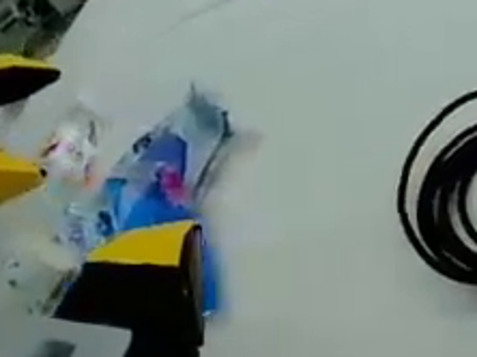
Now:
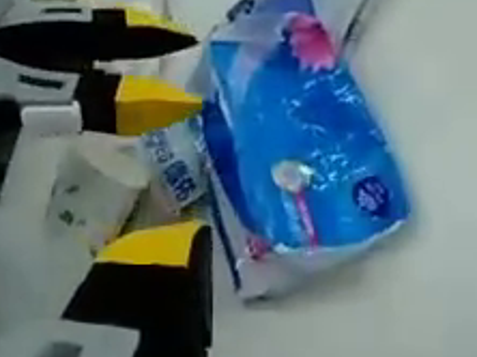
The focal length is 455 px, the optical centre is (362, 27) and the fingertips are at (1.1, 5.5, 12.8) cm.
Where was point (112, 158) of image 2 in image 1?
[46, 244]
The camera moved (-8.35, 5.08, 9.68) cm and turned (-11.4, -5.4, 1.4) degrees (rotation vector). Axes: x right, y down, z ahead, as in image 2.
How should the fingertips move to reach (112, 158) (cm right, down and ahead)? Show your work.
Match in image 1: (46, 244)
Lens distortion: too large to triangulate
Depth by eye ≈ 30.0 cm
Right of the camera ≈ -19.1 cm
Down from the camera ≈ 10.0 cm
From the fingertips = (right, down, depth) − fingertips = (-19.1, 10.0, 30.0) − (1.1, 5.5, 12.8) = (-20.2, 4.5, 17.2) cm
Between the fingers? no
